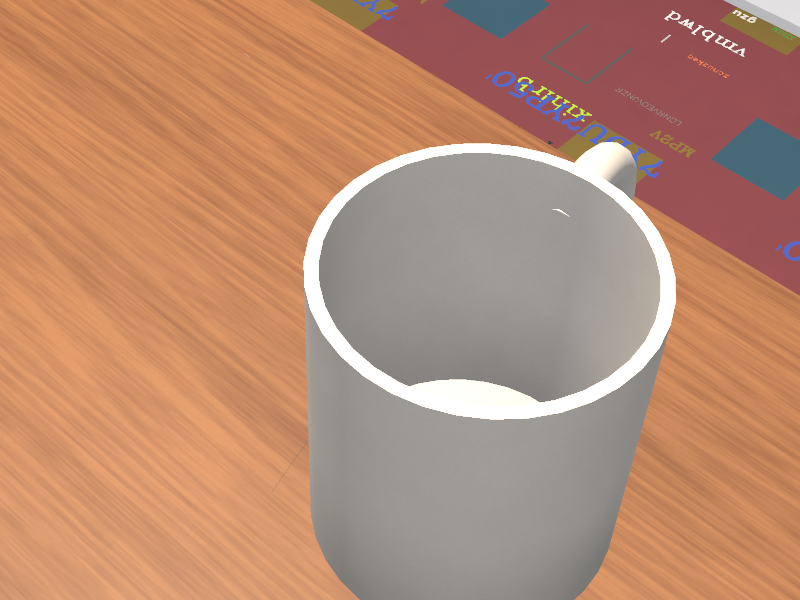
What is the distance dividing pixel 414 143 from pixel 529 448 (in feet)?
0.590

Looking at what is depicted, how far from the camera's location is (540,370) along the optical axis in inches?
13.50

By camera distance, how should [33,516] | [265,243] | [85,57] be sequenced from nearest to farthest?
[33,516] < [265,243] < [85,57]

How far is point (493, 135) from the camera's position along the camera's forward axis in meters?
0.424

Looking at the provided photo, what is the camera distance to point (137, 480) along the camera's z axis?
0.337 meters

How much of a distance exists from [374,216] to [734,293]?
0.431 feet

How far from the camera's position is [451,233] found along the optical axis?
314mm

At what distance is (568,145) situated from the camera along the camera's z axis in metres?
1.373

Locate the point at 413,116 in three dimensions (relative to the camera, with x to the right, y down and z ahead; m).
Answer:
(0.004, -0.057, 0.428)

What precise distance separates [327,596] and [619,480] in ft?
0.244

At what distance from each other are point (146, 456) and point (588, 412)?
131 millimetres

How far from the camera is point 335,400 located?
10.67 inches

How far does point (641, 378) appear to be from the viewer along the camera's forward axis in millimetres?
262

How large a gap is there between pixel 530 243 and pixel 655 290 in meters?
0.043

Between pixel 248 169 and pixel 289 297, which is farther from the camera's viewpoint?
pixel 248 169

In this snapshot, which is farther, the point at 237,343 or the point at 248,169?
the point at 248,169

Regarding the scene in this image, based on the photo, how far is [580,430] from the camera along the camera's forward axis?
0.259 meters

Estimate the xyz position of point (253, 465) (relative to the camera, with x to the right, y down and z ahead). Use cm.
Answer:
(-3.6, 4.1, 34.1)

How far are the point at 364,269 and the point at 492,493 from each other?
0.213 ft

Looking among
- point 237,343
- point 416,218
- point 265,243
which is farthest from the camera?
point 265,243

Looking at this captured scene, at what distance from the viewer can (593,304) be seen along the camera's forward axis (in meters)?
0.313

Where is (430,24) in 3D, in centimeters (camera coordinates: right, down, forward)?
(3.3, -29.7, 149.4)

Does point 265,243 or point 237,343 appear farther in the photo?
point 265,243
